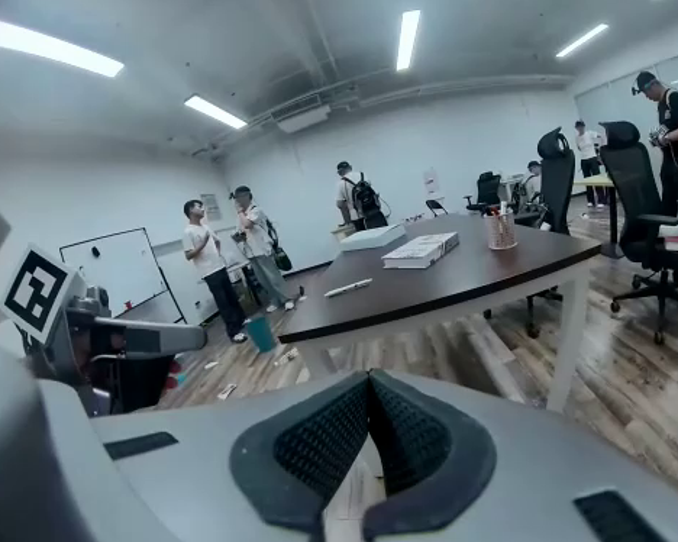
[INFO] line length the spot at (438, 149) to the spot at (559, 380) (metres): 4.34
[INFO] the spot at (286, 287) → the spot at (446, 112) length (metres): 4.40
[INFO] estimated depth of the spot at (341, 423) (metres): 0.08
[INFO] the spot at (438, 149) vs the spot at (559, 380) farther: spot at (438, 149)
